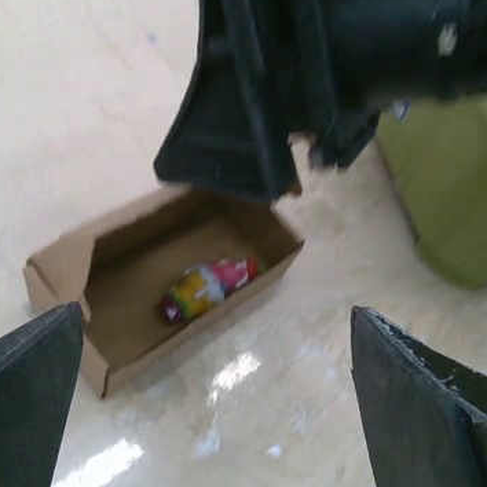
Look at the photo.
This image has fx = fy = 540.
(1) What is the distance that the fingertips are from the bright wrapped candy?
a) 8.1 cm b) 24.1 cm c) 14.0 cm
Solution: b) 24.1 cm
(2) How far does the box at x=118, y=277 sit to either side of the jaws?
a) 8.8 cm to the left b) 8.8 cm to the right
Solution: a) 8.8 cm to the left
(3) How deep is the box relative to the fingertips, in the gripper's pointing direction?
a) 16.9 cm b) 32.0 cm
Solution: a) 16.9 cm
